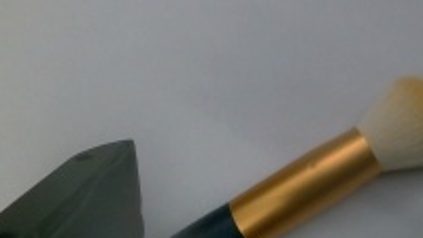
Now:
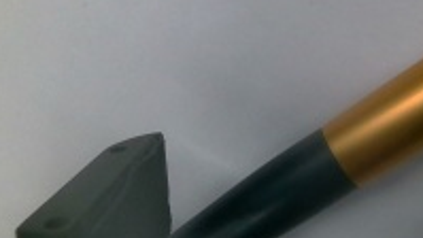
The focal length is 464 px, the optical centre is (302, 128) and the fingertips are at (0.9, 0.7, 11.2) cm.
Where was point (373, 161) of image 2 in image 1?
[265, 227]
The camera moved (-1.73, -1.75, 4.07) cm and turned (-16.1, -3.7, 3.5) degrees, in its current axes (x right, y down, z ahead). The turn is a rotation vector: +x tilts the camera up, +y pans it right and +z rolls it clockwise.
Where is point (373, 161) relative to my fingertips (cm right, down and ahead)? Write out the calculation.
In image 1: (265, 227)
Lens distortion: small
With the camera's turn undone = (265, 227) rotated by (16.1, 3.7, -3.5) degrees = (298, 96)
Parallax in x = 298 − 373 = -75 px
Pixels from centre = 298 − 302 = -4 px
Depth = (focal length × move right − pixels from centre × move ahead) / parallax = (464 × (-1.73) − (-4) × 4.07) / (-75) = (-802.72 − (-16.28)) / (-75) = -786.44 / (-75) = 10.5 cm
Right of the camera = (x − centre x) × depth / focal length = (373 − 302) × 10.5 / 464 = 1.6 cm
Down from the camera = (y − centre y) × depth / focal length = (161 − 128) × 10.5 / 464 = 0.7 cm
From the fingertips = (right, down, depth) − fingertips = (1.6, 0.7, 10.5) − (0.9, 0.7, 11.2) = (0.7, 0.0, -0.7) cm
Would the fingertips close on that exact spot? yes
